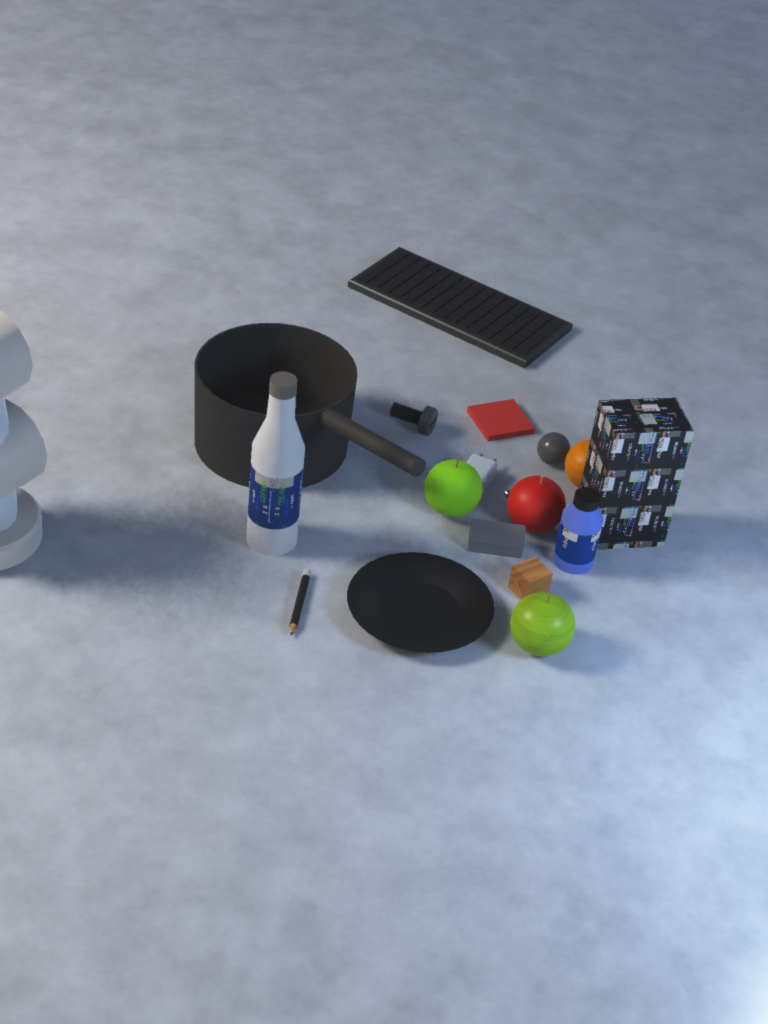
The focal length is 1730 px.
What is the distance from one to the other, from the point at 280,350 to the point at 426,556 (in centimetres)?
37.1

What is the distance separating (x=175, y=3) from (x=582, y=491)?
1616 mm

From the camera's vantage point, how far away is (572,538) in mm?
2020

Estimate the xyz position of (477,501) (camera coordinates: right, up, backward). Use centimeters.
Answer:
(11.3, 1.3, -209.1)

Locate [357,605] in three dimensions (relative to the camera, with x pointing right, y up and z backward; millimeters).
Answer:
(-30, -106, -1951)

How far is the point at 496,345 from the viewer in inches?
94.08

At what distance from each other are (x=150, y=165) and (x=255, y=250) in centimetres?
29.0

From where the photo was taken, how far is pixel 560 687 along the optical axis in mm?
1902

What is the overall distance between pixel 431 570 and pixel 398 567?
0.04m

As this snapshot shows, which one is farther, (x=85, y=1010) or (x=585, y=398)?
(x=585, y=398)

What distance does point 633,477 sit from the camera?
79.75 inches

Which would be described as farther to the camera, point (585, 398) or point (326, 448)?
point (585, 398)

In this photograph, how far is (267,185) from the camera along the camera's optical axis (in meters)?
2.70

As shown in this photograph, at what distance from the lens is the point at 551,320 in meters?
2.45

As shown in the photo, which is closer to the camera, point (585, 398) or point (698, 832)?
point (698, 832)

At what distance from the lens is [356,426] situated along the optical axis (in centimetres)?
202.5

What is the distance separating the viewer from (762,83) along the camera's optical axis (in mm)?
3175
